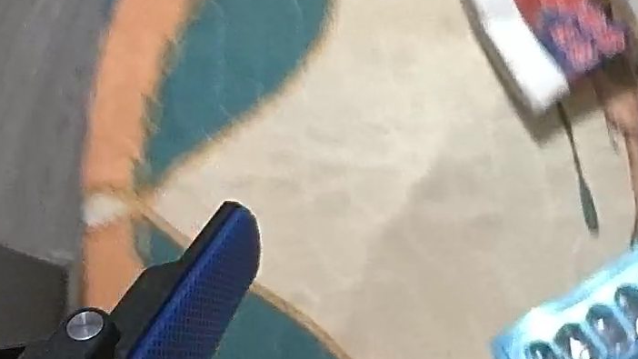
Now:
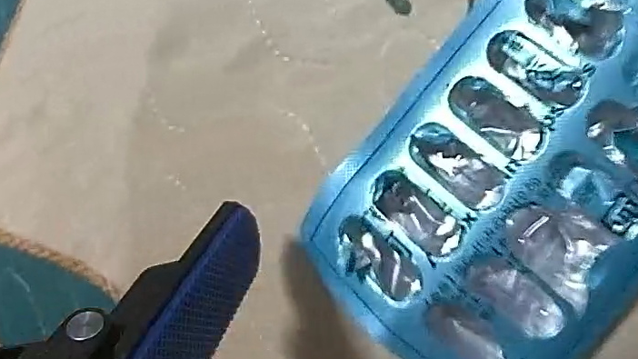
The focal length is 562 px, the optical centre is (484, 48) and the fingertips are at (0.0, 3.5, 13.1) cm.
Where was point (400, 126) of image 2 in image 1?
[583, 300]
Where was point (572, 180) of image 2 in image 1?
out of view
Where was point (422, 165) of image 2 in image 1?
[590, 325]
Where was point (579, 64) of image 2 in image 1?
out of view
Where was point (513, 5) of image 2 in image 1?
out of view
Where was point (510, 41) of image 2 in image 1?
out of view
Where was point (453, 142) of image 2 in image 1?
[611, 316]
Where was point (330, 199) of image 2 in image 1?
[524, 328]
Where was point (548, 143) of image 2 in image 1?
out of view
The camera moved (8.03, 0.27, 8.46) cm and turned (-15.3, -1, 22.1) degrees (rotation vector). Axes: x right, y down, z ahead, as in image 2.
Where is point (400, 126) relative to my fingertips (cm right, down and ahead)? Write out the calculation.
In image 1: (583, 300)
Lens distortion: too large to triangulate
Depth by eye ~ 12.1 cm
Right of the camera = (x - centre x) * depth / focal length = (400 - 484) * 12.1 / 562 = -1.8 cm
Down from the camera = (y - centre y) * depth / focal length = (126 - 48) * 12.1 / 562 = 1.7 cm
From the fingertips = (right, down, depth) - fingertips = (-1.8, 1.7, 12.1) - (0.0, 3.5, 13.1) = (-1.8, -1.8, -1.0) cm
Between the fingers? no
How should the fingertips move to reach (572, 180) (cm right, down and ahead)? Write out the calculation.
In image 1: out of view, so can't triangulate
Depth by eye ~ 11.1 cm
Right of the camera = (x - centre x) * depth / focal length = (572 - 484) * 11.1 / 562 = 1.7 cm
Down from the camera = (y - centre y) * depth / focal length = (180 - 48) * 11.1 / 562 = 2.6 cm
From the fingertips = (right, down, depth) - fingertips = (1.7, 2.6, 11.1) - (0.0, 3.5, 13.1) = (1.7, -0.9, -2.0) cm
Between the fingers? maybe
